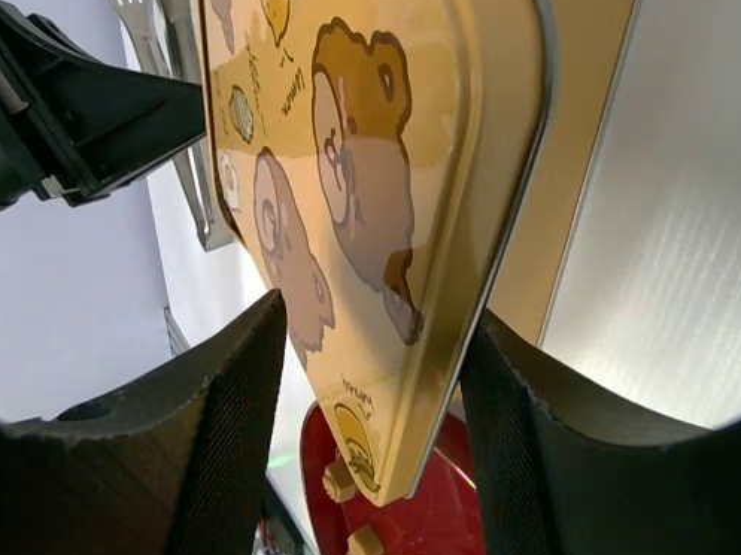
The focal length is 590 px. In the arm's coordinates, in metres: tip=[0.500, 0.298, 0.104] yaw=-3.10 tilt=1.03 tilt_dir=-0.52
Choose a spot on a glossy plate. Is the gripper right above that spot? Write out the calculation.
Glossy plate: pixel (364, 35)
Where the gripper would land: (568, 231)
Gap right in the picture ~ 0.014 m (measured parallel to the ground, though from here the point appears left of the landing spot)
Gap up in the picture ~ 0.066 m
Picture right, in the arm's axes = (cos(yaw), sin(yaw)) = (cos(-3.10), sin(-3.10)) = (-0.999, -0.042)
Picture up, in the arm's axes = (-sin(yaw), cos(yaw)) = (0.042, -0.999)
Move = gap right * picture right + gap up * picture up = 0.014 * (-0.999, -0.042) + 0.066 * (0.042, -0.999) = (-0.011, -0.067) m
Goal = tip + move = (0.500, 0.298) + (-0.011, -0.067) = (0.489, 0.231) m
Length of the move = sqrt((-0.011)**2 + (-0.067)**2) = 0.068 m
Lined up (within 0.02 m)? 0.068 >= 0.02, so no
